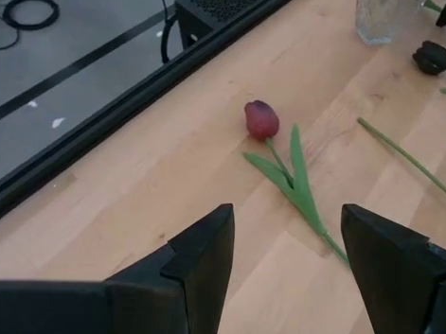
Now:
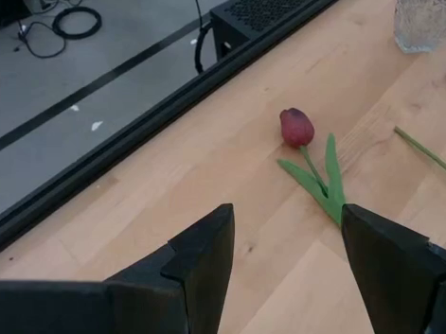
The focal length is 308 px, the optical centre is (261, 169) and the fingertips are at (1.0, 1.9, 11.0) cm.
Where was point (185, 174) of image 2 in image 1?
[149, 170]
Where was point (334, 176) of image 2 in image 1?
[300, 167]
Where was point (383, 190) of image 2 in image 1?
[347, 179]
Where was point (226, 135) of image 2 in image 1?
[191, 129]
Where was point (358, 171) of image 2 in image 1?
[323, 161]
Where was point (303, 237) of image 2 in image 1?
[271, 229]
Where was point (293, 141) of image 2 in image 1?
[258, 133]
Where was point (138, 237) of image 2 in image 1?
[101, 236]
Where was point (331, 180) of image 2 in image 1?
[297, 171]
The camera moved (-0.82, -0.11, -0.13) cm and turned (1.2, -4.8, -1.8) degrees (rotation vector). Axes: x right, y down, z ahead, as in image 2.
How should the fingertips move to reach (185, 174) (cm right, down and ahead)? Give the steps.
Same point in image 1: (149, 170)
Lens distortion: small
With the camera's turn undone = (149, 170) rotated by (-1.2, 4.8, 1.8) degrees = (177, 173)
Disparity in x = 177 - 185 = -8 px, too small to triangulate
Depth ≈ 32.3 cm
Right of the camera = (x - centre x) * depth / focal length = (185 - 261) * 32.3 / 308 = -8.0 cm
Down from the camera = (y - centre y) * depth / focal length = (174 - 169) * 32.3 / 308 = 0.5 cm
From the fingertips = (right, down, depth) - fingertips = (-8.0, 0.5, 32.3) - (1.0, 1.9, 11.0) = (-9.0, -1.4, 21.3) cm
Between the fingers? no
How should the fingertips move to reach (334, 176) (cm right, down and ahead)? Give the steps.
Same point in image 1: (300, 167)
Lens distortion: small
With the camera's turn undone = (300, 167) rotated by (-1.2, 4.8, 1.8) degrees = (327, 175)
Disparity in x = 327 - 334 = -7 px, too small to triangulate
Depth ≈ 30.9 cm
Right of the camera = (x - centre x) * depth / focal length = (334 - 261) * 30.9 / 308 = 7.3 cm
Down from the camera = (y - centre y) * depth / focal length = (176 - 169) * 30.9 / 308 = 0.7 cm
From the fingertips = (right, down, depth) - fingertips = (7.3, 0.7, 30.9) - (1.0, 1.9, 11.0) = (6.3, -1.2, 19.9) cm
Between the fingers? no
